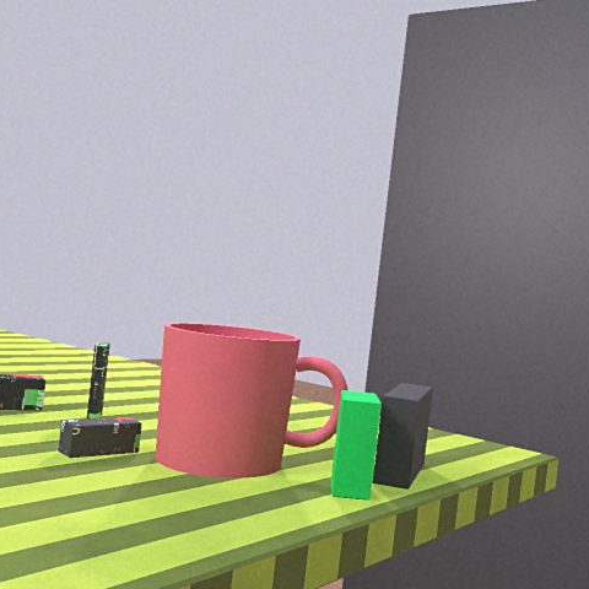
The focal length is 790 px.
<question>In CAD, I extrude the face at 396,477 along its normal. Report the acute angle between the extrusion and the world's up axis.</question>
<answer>approximately 90°</answer>
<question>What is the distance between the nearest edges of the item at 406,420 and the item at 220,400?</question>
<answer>approximately 0.024 m</answer>
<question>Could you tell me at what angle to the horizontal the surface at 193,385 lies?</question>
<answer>approximately 88°</answer>
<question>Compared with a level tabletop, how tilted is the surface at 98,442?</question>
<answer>approximately 90°</answer>
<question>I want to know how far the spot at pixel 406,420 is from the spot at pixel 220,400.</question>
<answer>approximately 0.127 m</answer>
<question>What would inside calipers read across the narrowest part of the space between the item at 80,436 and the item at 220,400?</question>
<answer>approximately 0.011 m</answer>
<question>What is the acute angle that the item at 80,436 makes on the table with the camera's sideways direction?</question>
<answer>approximately 40°</answer>
